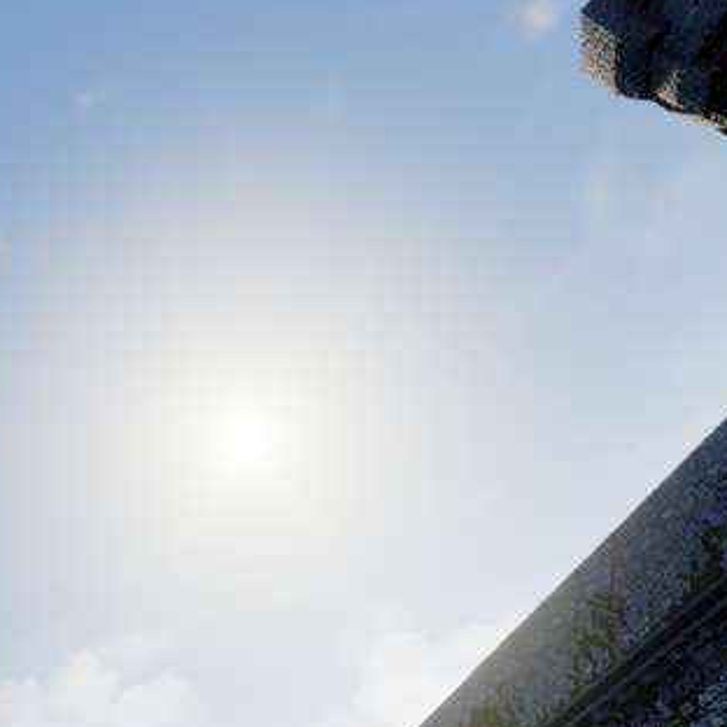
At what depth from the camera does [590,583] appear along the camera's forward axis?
63.4ft

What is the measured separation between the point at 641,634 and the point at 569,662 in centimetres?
243

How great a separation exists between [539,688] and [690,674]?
14.4ft

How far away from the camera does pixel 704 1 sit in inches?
591

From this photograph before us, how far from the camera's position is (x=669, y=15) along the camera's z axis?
611 inches

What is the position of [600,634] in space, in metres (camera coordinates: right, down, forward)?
(6.04, 7.16, 18.97)

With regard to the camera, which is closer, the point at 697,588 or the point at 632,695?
the point at 697,588

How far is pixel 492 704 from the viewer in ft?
70.7

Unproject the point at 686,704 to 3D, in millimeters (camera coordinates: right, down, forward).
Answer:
(7698, 8331, 17566)

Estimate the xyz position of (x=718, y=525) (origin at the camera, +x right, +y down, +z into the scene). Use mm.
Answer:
(7853, 3774, 16921)

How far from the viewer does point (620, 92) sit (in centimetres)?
1666

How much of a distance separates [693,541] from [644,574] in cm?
153

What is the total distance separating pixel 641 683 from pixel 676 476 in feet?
18.0

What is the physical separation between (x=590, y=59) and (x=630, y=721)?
1568 cm

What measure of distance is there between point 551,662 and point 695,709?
12.5ft

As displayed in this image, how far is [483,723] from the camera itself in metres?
21.8

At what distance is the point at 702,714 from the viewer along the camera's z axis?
17.2 metres

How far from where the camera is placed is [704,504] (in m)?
17.2

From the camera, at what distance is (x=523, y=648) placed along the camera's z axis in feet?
68.4
